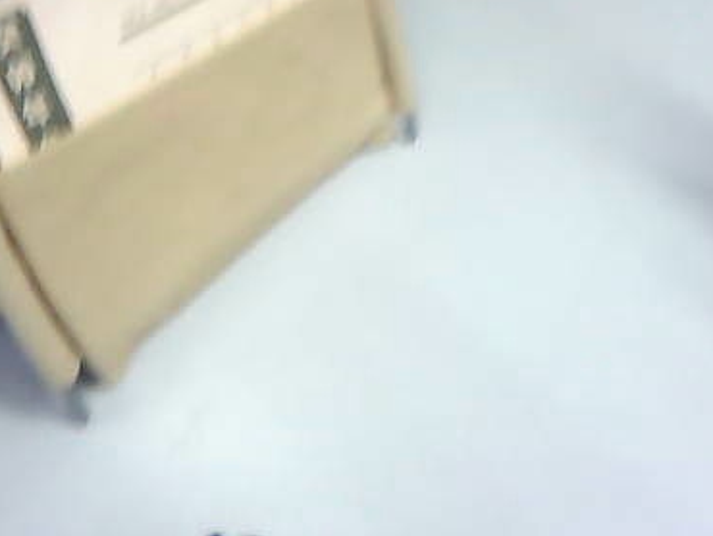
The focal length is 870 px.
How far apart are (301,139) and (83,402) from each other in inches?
4.77

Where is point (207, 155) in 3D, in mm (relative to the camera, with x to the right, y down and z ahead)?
(-50, -38, 290)

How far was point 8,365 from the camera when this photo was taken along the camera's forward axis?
0.928 feet

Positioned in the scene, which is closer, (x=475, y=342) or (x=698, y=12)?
(x=475, y=342)

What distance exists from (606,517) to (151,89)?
0.191 meters

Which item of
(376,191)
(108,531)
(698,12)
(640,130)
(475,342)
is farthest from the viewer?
(698,12)

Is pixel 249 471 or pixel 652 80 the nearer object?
pixel 249 471

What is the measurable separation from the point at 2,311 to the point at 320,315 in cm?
10.9

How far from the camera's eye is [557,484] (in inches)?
10.99

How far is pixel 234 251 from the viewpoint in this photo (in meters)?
0.316

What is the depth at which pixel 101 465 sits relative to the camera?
264mm

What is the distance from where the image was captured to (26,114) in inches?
9.49

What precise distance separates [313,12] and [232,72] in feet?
0.149

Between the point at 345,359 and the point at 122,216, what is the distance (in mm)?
89

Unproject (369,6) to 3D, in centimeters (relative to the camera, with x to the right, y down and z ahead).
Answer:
(0.5, -10.4, 34.3)

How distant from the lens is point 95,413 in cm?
27.5

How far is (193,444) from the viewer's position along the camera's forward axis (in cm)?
27.2

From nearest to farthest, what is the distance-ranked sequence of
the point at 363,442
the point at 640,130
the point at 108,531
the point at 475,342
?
the point at 108,531 → the point at 363,442 → the point at 475,342 → the point at 640,130

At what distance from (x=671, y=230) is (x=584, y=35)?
13.9 cm

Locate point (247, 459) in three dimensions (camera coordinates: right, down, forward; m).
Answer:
(-0.033, 0.058, 0.272)

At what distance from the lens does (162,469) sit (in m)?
0.266

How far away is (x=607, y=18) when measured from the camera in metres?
0.464

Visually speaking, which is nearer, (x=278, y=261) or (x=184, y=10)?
(x=184, y=10)
